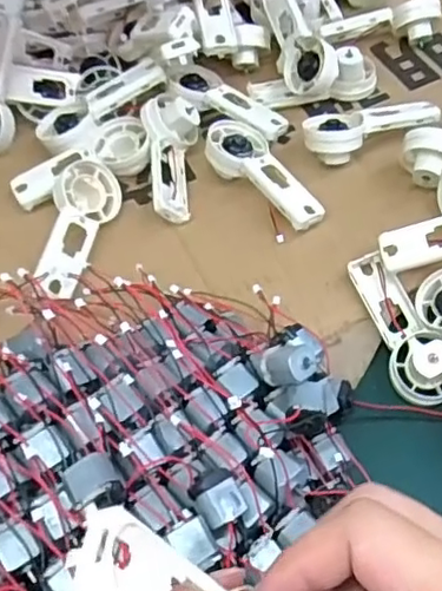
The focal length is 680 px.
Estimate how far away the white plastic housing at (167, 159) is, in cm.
44.5
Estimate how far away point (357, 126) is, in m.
0.44
